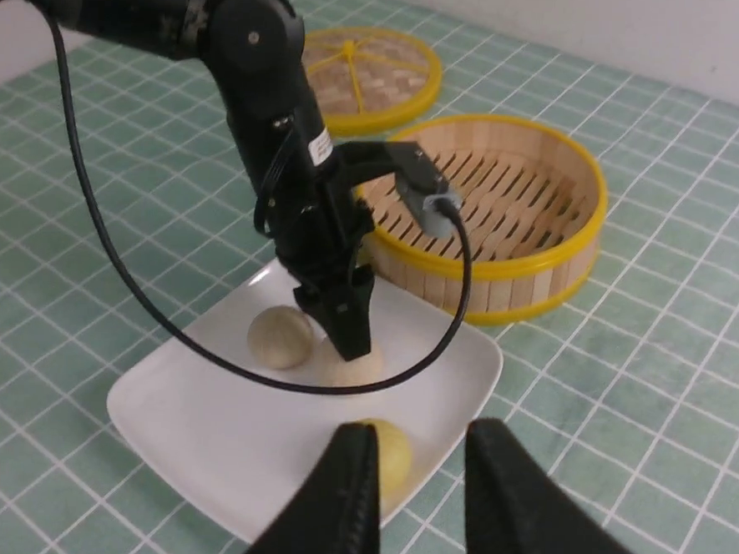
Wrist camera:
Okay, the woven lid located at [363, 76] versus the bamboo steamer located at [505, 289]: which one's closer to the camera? the bamboo steamer
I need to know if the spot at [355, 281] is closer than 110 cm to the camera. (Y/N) Y
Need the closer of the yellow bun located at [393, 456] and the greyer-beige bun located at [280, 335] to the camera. the yellow bun
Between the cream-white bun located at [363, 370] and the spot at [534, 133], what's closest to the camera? the cream-white bun located at [363, 370]
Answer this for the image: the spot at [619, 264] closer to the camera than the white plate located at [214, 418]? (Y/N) N
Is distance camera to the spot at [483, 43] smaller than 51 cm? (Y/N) N
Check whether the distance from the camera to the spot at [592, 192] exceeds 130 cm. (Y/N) N
